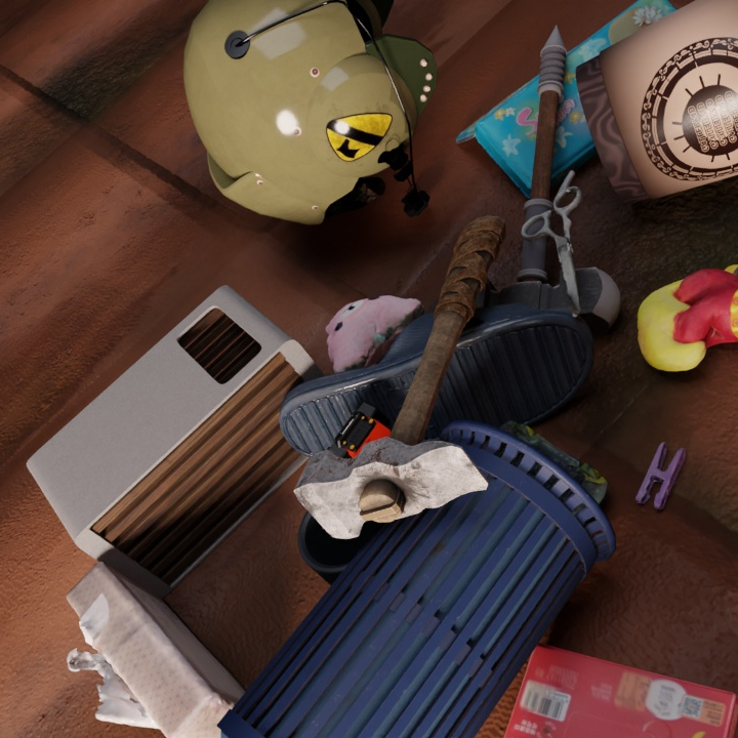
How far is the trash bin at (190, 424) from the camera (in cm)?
80.6
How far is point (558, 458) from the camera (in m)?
0.682
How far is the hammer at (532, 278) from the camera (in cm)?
84.0
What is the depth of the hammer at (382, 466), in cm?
65.4
